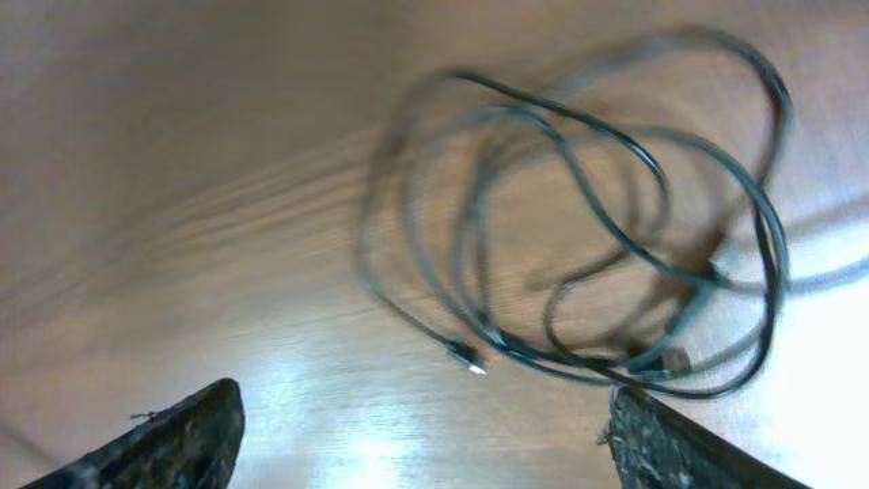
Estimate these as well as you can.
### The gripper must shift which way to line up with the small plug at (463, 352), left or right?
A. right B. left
A. right

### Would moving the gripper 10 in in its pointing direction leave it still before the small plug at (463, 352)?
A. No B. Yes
A. No

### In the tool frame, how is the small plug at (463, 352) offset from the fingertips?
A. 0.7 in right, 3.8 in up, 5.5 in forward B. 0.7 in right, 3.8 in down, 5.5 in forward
B. 0.7 in right, 3.8 in down, 5.5 in forward

